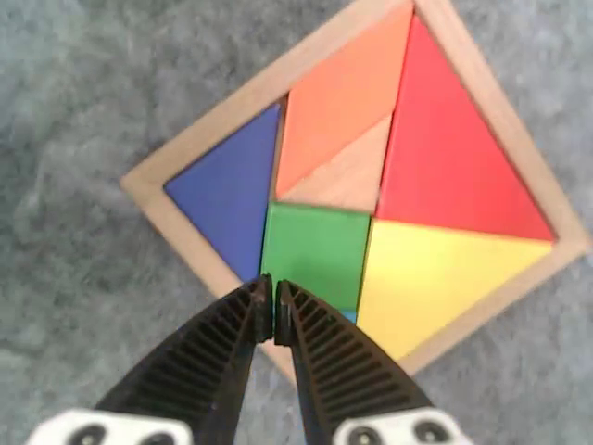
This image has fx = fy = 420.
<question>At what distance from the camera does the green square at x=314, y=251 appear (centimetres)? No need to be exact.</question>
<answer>Approximately 15 centimetres.</answer>
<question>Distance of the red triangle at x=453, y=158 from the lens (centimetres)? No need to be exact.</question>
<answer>Its depth is about 14 centimetres.</answer>
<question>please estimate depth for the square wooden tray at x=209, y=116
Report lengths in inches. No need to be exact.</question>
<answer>About 5 inches from the camera.</answer>
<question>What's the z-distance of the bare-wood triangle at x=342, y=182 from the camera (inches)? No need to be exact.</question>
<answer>Roughly 6 inches from the viewpoint.</answer>
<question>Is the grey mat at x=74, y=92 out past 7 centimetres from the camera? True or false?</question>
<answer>true</answer>
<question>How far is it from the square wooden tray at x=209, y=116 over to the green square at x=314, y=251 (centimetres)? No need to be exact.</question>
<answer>Estimated: 6 centimetres.</answer>
